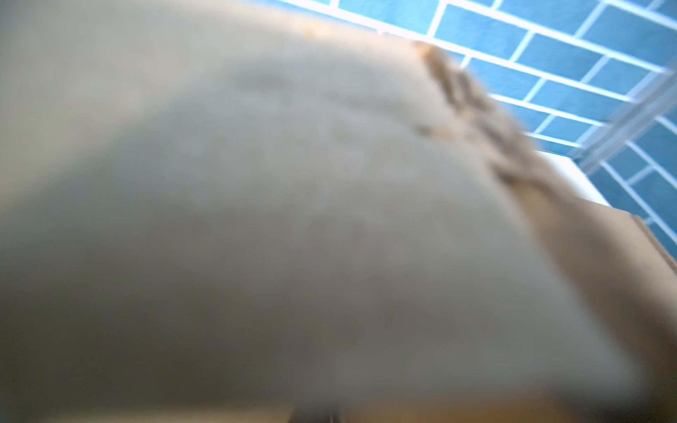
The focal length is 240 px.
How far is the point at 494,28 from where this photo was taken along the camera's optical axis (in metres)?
0.302

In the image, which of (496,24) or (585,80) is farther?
(585,80)

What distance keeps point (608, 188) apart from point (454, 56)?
1.173 ft

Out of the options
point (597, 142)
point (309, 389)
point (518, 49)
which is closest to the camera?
point (309, 389)

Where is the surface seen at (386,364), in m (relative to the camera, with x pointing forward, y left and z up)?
(0.075, -0.013, -0.042)

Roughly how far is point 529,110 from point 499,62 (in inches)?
4.23

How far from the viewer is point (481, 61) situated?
330 mm

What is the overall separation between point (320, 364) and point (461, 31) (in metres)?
0.386

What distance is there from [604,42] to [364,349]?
48.8 cm

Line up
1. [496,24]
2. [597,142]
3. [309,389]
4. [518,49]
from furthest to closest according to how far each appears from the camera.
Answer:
[597,142]
[518,49]
[496,24]
[309,389]

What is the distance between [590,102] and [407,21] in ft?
1.060

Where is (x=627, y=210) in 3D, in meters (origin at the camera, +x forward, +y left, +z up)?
(0.387, -0.460, 0.018)

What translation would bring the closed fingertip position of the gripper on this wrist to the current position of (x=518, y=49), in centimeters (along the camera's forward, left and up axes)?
(22.5, -23.3, 26.7)

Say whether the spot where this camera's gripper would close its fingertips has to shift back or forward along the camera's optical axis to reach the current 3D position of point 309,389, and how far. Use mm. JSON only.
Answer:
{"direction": "back", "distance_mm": 23}

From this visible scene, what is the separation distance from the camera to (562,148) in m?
0.441

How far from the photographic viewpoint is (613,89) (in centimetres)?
36.1

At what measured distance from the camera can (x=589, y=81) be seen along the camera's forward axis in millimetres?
351

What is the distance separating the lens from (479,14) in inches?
11.48

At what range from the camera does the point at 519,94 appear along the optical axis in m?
0.365

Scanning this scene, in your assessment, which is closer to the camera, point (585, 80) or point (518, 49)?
point (518, 49)

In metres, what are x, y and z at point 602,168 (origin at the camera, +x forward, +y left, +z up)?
(0.426, -0.461, 0.090)

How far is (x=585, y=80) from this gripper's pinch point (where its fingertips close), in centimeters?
50.2

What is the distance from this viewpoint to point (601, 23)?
0.299 metres

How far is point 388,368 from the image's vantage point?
7.4 cm

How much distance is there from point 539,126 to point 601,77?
86 mm

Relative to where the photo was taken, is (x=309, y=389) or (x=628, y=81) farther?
(x=628, y=81)
